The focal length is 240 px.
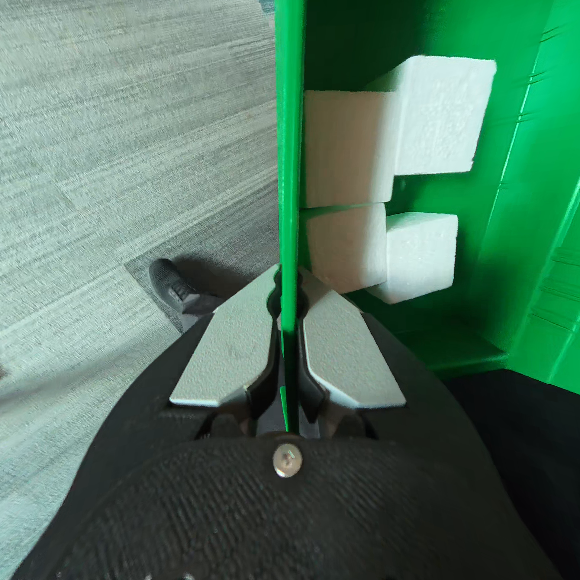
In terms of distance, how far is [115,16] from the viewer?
2.290ft

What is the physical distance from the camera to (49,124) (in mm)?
644

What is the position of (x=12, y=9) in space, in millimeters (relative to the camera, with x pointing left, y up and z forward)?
(680, 689, 597)

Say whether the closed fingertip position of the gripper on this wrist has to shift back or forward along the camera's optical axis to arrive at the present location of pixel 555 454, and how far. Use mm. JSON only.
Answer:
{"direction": "forward", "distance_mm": 49}

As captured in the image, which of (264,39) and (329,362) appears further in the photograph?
(264,39)

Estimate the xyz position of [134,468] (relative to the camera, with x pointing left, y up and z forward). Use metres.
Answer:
(0.033, -0.038, 0.052)

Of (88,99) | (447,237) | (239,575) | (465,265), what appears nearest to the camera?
(239,575)

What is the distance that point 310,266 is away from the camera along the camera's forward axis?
138mm

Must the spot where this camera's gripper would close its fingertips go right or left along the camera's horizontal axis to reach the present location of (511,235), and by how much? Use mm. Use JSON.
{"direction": "right", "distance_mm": 168}

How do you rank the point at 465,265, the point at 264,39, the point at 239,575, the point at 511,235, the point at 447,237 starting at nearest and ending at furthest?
the point at 239,575 → the point at 447,237 → the point at 511,235 → the point at 465,265 → the point at 264,39

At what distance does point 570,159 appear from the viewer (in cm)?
15.0

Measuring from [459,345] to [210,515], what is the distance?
0.232 m

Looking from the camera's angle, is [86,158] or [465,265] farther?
[86,158]

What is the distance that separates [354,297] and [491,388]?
0.559ft

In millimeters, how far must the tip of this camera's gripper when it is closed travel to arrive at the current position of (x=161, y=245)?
776

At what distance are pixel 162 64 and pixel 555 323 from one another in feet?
3.640

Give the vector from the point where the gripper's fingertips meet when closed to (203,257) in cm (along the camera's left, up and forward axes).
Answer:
(30.7, 10.1, 71.0)

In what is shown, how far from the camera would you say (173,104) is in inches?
30.93

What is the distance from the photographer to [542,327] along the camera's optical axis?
17.7 cm

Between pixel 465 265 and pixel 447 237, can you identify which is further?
pixel 465 265

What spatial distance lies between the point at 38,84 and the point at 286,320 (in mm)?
1000

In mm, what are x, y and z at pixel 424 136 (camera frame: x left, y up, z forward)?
(-70, 80, 127)

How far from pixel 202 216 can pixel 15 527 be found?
102.2cm

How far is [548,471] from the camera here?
0.198 m

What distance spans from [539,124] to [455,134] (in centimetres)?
8.2

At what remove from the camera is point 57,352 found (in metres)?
0.681

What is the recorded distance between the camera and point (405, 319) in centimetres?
21.4
